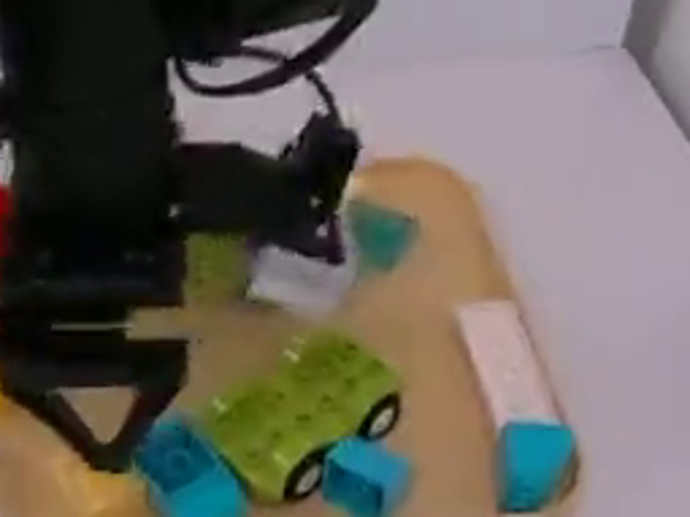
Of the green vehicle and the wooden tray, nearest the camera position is the green vehicle.
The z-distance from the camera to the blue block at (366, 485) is 466 mm.
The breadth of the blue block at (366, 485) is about 38 mm.
